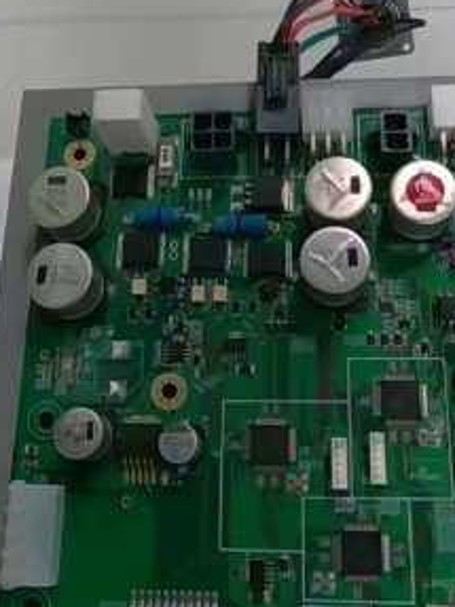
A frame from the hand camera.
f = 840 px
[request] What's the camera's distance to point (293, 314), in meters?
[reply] About 0.225 meters.
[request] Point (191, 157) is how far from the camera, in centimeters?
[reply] About 23.0 centimeters.
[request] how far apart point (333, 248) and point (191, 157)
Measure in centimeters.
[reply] About 4.9 centimeters.
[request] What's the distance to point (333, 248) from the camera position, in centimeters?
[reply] About 21.1 centimeters.
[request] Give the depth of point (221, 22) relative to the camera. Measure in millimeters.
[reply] About 414 millimeters.
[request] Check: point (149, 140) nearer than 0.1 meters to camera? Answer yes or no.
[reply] No.
